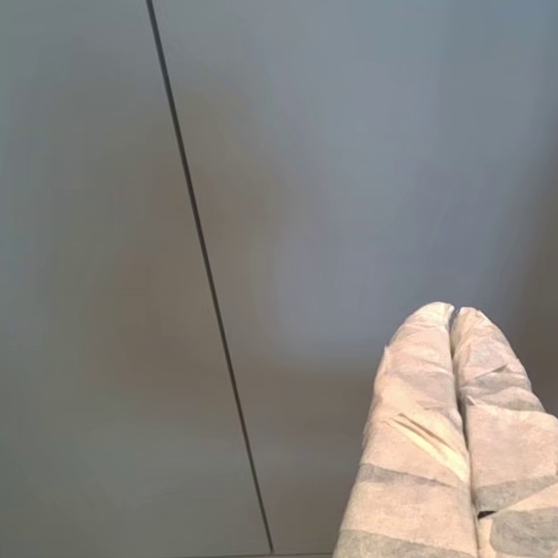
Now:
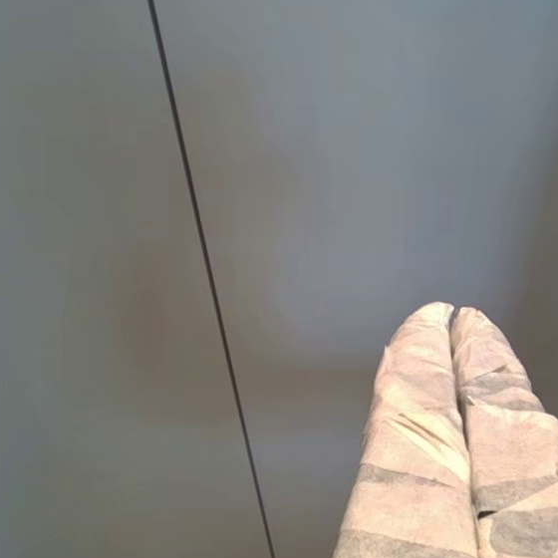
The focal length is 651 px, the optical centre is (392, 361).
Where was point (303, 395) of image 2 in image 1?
[292, 304]
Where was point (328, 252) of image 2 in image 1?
[318, 120]
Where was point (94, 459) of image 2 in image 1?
[59, 382]
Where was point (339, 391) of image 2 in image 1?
[332, 299]
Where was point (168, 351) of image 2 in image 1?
[138, 246]
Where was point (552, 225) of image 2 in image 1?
out of view
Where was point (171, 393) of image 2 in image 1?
[143, 299]
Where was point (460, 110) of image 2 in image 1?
out of view
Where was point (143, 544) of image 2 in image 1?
[119, 486]
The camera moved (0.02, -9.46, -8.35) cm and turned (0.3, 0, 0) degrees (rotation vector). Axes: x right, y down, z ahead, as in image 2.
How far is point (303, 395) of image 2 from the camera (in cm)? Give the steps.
Match in image 1: (292, 304)
Lens distortion: small
With the camera's turn undone = (292, 304) rotated by (-0.3, 0, 0) degrees = (292, 307)
Parallax in y = 307 − 395 = -88 px
Pixels from centre = 307 − 361 = -54 px
Depth = (focal length × move down − pixels from centre × move ahead) ÷ parallax = (651 × (-9.46) − (-54) × (-8.35)) ÷ (-88) = (-6158.46 − 450.9) ÷ (-88) = -6609.36 ÷ (-88) = 75.1 cm
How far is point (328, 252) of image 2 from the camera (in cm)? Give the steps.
Match in image 1: (318, 120)
Lens distortion: small
With the camera's turn undone = (318, 120) rotated by (-0.3, 0, 0) degrees = (318, 124)
Parallax in y = 124 − 252 = -128 px
Pixels from centre = 124 − 361 = -237 px
Depth = (focal length × move down − pixels from centre × move ahead) ÷ parallax = (651 × (-9.46) − (-237) × (-8.35)) ÷ (-128) = (-6158.46 − 1978.95) ÷ (-128) = -8137.41 ÷ (-128) = 63.6 cm
